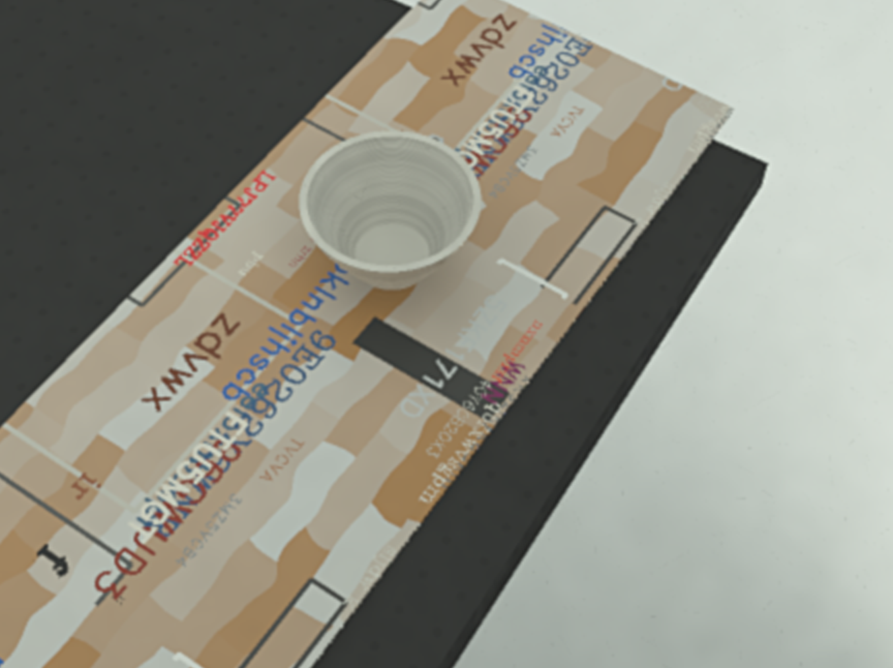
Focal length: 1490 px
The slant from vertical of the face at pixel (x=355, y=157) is 22 degrees.
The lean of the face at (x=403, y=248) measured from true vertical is 90 degrees.
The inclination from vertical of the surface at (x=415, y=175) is 27 degrees.
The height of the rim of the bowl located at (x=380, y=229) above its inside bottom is 52 mm.
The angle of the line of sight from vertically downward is 34 degrees.
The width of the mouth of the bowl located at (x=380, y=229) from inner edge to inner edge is 96 mm.
